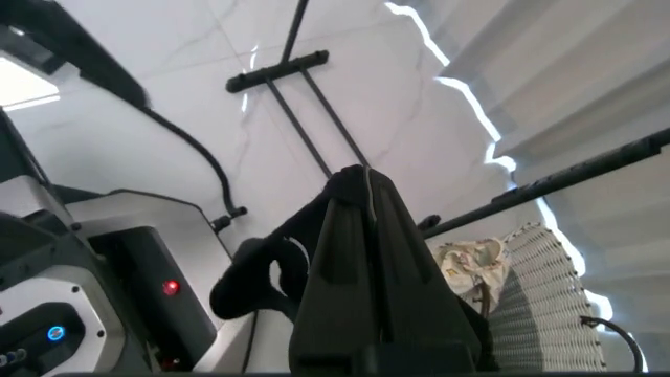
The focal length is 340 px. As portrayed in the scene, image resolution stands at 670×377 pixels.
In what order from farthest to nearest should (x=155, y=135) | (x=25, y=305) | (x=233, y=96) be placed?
1. (x=233, y=96)
2. (x=155, y=135)
3. (x=25, y=305)

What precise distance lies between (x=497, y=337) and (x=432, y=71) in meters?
1.06

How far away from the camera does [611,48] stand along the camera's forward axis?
40.05 inches

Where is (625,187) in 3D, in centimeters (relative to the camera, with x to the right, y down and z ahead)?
(99.2, -0.2, 113.0)

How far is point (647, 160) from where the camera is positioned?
41.21 inches

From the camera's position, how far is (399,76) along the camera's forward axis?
1.37 meters

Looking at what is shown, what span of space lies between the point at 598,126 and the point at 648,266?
1.696 ft

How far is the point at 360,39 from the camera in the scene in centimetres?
136.9

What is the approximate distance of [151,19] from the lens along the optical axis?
1.07m

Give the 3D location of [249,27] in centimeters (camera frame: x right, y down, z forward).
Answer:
(-29.3, -57.2, 119.9)

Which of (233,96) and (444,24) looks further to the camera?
(444,24)

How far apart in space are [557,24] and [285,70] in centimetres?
91.8

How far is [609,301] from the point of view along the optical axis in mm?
1316

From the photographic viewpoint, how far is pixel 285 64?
3.737ft

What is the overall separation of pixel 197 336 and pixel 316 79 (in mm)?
922

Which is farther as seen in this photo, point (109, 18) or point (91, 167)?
point (109, 18)

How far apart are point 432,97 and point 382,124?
0.30 meters

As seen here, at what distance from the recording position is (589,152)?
44.47 inches

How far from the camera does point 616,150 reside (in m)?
0.51

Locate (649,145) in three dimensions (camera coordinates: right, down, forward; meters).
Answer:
(0.444, -0.061, 0.468)

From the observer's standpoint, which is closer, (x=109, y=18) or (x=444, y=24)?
(x=109, y=18)

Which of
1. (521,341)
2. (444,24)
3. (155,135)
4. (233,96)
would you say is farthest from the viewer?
(444,24)

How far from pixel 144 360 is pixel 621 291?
157.6 centimetres
